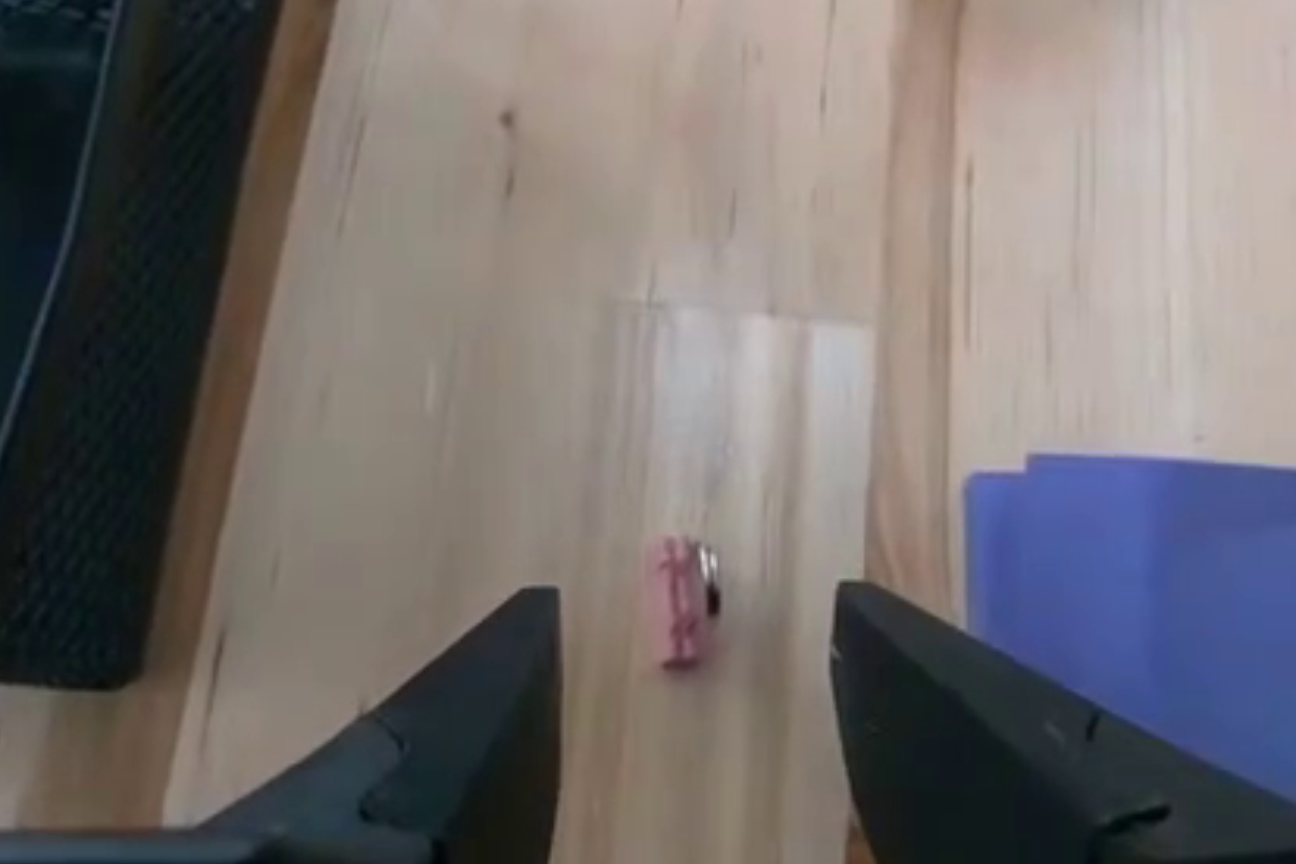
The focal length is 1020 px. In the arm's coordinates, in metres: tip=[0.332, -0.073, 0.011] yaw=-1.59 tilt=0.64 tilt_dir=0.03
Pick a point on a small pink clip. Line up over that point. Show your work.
Small pink clip: pixel (680, 605)
Going straight down, the gripper lands at: (706, 658)
Offset right in the picture ≈ -0.003 m
Offset up in the picture ≈ 0.007 m
Picture right, in the arm's axes = (cos(yaw), sin(yaw)) = (cos(-1.59), sin(-1.59)) = (-0.019, -1.000)
Picture up, in the arm's axes = (-sin(yaw), cos(yaw)) = (1.000, -0.019)
Move = offset right * picture right + offset up * picture up = -0.003 * (-0.019, -1.000) + 0.007 * (1.000, -0.019) = (0.007, 0.003) m
New position = tip + move = (0.332, -0.073) + (0.007, 0.003) = (0.339, -0.070) m
Length of the move = sqrt(0.007^2 + 0.003^2) = 0.008 m
Lined up already (within 0.02 m)? 0.008 < 0.02, so yes
